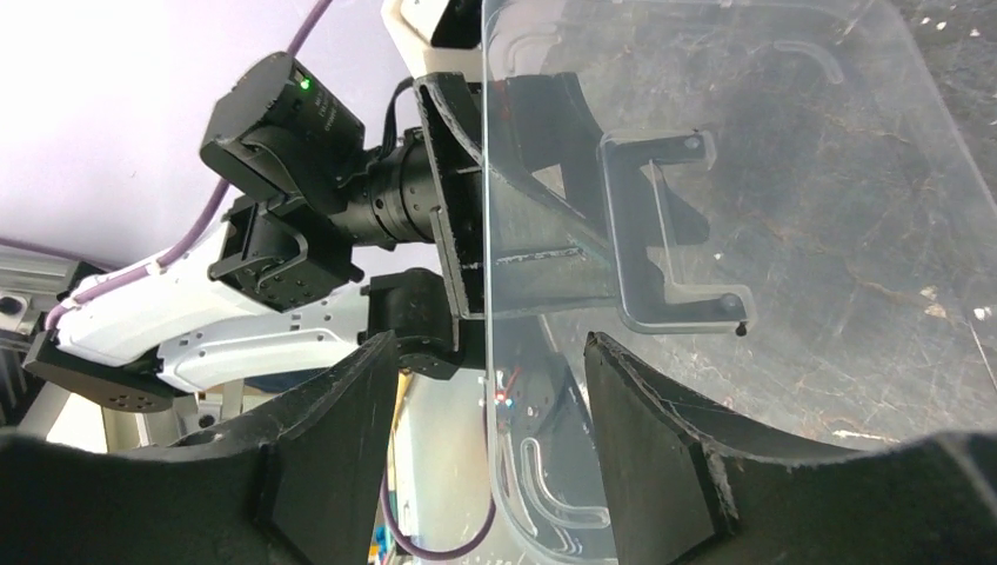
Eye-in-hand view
Prompt: Tell me the sideways distance I'd have to cover to line up with the lid @ (742, 220).
A. 13.4 cm to the left
B. 13.4 cm to the right
Response: B. 13.4 cm to the right

Prompt: What forward distance along the gripper's pointing direction separates the fingertips from the lid @ (742, 220)?
A. 11.7 cm
B. 17.5 cm
Response: A. 11.7 cm

